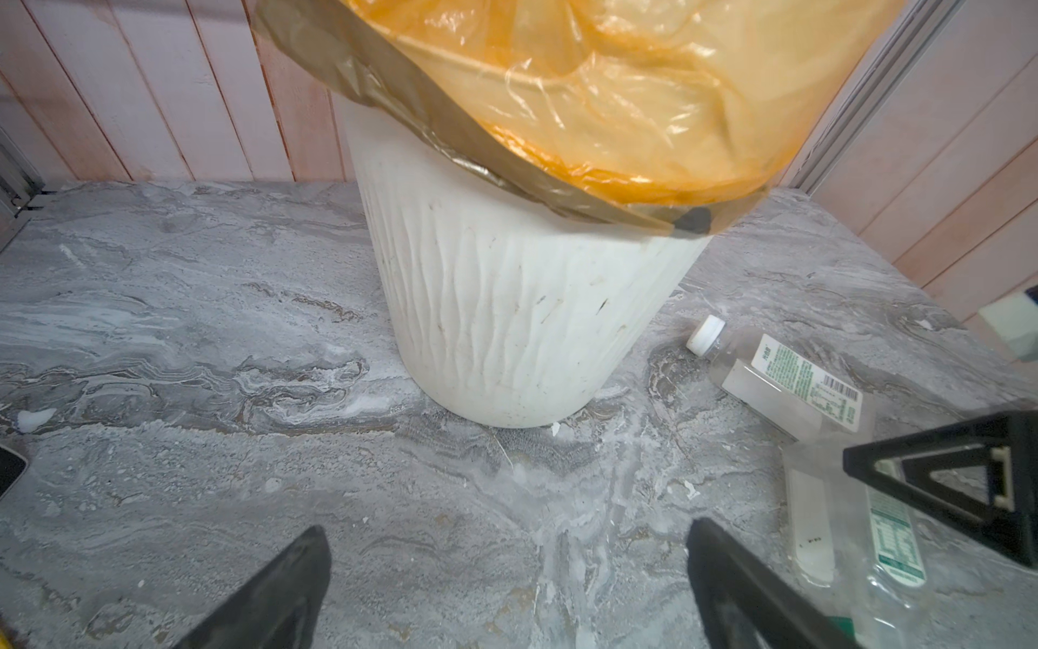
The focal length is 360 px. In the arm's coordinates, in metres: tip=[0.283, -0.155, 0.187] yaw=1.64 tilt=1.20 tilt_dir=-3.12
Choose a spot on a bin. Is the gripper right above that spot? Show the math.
Bin: at (522, 315)
Spot straight below the gripper: (468, 625)
Offset right in the image ≈ 0.014 m
Offset up in the image ≈ 0.111 m
Image right, in the arm's axes = (cos(yaw), sin(yaw)) = (cos(1.64), sin(1.64)) = (-0.069, 0.998)
Image up, in the arm's axes = (-sin(yaw), cos(yaw)) = (-0.998, -0.069)
Move = offset right * image right + offset up * image up = 0.014 * (-0.069, 0.998) + 0.111 * (-0.998, -0.069) = (-0.112, 0.006) m
Target = tip + move = (0.283, -0.155) + (-0.112, 0.006) = (0.171, -0.149) m
Length of the move = sqrt((-0.112)^2 + 0.006^2) = 0.112 m
Lined up (within 0.02 m)? 0.112 >= 0.02, so no
